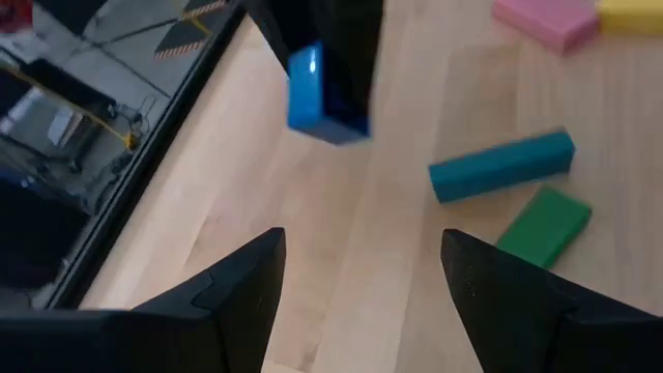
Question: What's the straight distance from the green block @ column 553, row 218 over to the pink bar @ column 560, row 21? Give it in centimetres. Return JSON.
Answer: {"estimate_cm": 14.3}

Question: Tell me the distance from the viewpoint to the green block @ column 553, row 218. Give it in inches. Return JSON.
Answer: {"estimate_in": 6.4}

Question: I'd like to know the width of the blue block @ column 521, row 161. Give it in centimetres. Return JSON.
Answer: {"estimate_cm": 2.4}

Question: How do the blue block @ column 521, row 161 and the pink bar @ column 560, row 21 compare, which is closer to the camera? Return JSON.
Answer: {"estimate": "blue block"}

